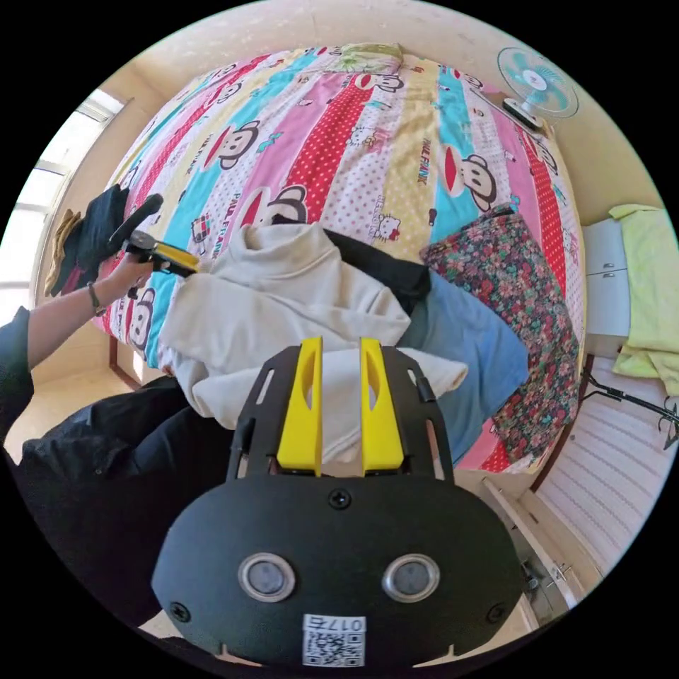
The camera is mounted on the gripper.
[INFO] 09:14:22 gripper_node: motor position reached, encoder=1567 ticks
### Estimate depth: the spot at pixel (395, 184). Answer in centimeters.
Around 29.7 centimeters.

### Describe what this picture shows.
A fisheye view from above a black and yellow gripper shows clothes laid on a bed with a colorful cartoon sheet, while a person's hand holds another gripper at the left.

### The spot at pixel (239, 180) — depth? Answer in centimeters.
The depth is 31.5 centimeters.

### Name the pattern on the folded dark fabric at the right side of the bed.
small flowers

### Say the depth of the black garment seen at (381, 272). Answer in centimeters.
It's 29.7 centimeters away.

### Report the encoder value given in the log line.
1567 ticks

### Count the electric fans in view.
one

### Checking: how far is the spot at pixel (385, 455) from my camera right now? Answer in centimeters.
Close to 6.2 centimeters.

